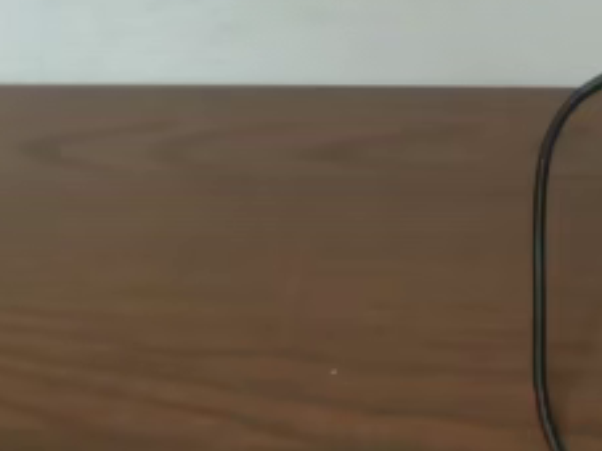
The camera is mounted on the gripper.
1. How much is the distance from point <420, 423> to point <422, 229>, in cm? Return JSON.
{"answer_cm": 14.0}
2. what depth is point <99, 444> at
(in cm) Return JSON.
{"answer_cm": 34.7}
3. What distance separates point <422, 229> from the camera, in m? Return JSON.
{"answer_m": 0.447}
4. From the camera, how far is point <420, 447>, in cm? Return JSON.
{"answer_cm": 32.0}
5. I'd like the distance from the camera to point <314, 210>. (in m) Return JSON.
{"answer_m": 0.479}
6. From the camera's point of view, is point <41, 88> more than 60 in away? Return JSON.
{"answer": false}
